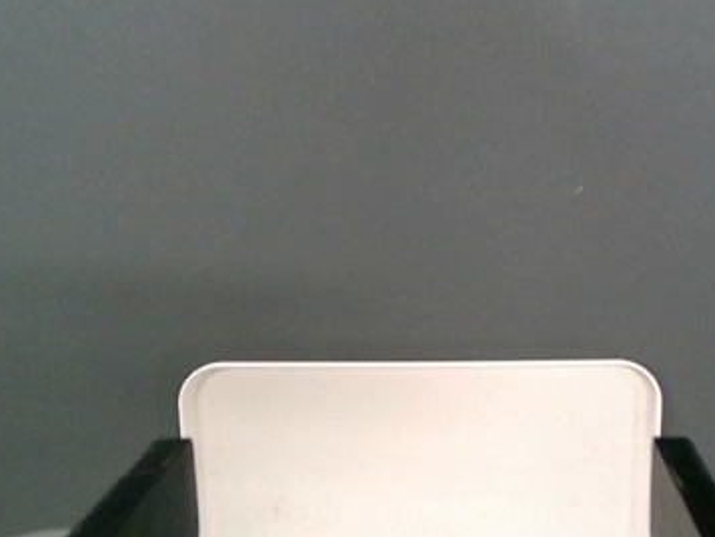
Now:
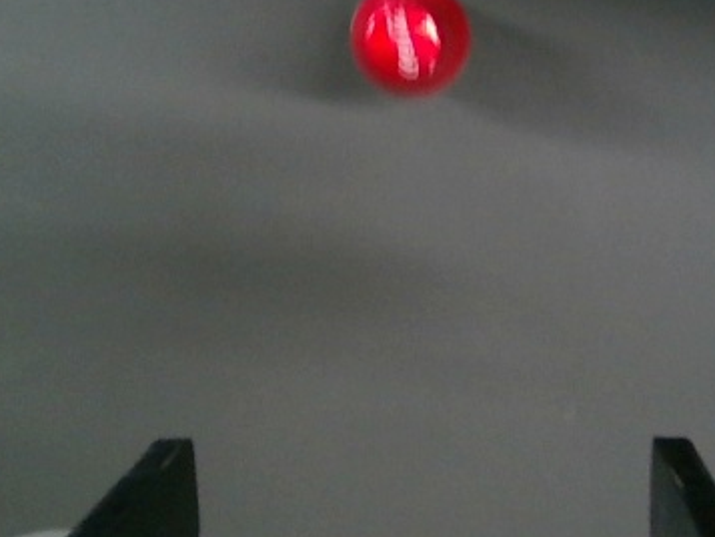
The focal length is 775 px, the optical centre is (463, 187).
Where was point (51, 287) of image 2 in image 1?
[155, 107]
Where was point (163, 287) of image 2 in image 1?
[241, 100]
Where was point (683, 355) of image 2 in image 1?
[664, 126]
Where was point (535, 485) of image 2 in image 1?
[553, 250]
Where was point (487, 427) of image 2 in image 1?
[508, 200]
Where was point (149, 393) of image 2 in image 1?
[235, 190]
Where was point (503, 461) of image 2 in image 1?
[524, 230]
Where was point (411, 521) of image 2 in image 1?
[453, 289]
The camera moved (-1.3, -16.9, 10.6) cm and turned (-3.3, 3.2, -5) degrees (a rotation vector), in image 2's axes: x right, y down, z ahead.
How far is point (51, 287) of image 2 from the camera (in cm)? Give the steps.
In image 1: (155, 107)
Lens distortion: small
Without the rotation = (155, 107) rotated by (3.3, -3.2, 5) degrees = (111, 30)
Disparity in y = 30 - 287 = -257 px
Pixels from centre = 30 - 187 = -157 px
Depth = (focal length · move down - pixels from centre · move ahead) / disparity = (775 · (-16.9) - (-157) · 10.6) / (-257) = (-13097.5 - (-1664.2)) / (-257) = -11433.3 / (-257) = 44.5 cm
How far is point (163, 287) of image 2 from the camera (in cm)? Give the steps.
In image 1: (241, 100)
Lens distortion: small
Without the rotation = (241, 100) rotated by (3.3, -3.2, 5) degrees = (202, 31)
Disparity in y = 31 - 287 = -256 px
Pixels from centre = 31 - 187 = -156 px
Depth = (focal length · move down - pixels from centre · move ahead) / disparity = (775 · (-16.9) - (-156) · 10.6) / (-256) = (-13097.5 - (-1653.6)) / (-256) = -11443.9 / (-256) = 44.7 cm
